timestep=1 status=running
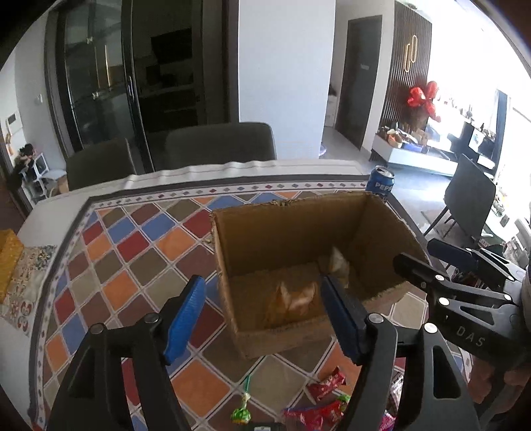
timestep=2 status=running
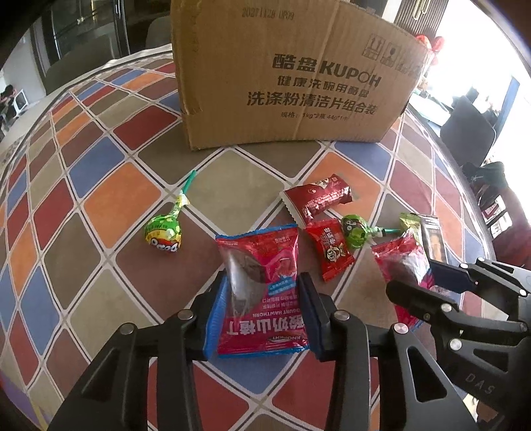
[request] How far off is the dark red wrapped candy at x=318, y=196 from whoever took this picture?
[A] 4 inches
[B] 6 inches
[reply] B
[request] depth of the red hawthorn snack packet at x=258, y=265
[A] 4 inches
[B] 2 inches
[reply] A
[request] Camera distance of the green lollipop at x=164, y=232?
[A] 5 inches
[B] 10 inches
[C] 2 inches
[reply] A
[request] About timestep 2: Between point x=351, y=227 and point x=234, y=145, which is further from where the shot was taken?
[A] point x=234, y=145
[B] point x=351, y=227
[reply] A
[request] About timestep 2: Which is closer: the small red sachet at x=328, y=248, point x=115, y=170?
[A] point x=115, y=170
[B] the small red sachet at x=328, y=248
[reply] B
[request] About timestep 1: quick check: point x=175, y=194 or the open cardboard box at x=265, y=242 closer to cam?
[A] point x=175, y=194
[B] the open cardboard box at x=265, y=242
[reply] B
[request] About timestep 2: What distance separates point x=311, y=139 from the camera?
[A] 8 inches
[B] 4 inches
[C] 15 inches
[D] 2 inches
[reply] A
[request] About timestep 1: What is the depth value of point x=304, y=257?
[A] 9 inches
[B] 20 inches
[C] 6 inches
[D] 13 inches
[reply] D
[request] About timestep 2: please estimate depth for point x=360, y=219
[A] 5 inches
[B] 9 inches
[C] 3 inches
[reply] A
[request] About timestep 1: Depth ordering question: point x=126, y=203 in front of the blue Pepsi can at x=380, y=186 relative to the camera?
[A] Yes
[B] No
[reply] B
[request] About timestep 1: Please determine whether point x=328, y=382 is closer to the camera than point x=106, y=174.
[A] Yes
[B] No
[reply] A
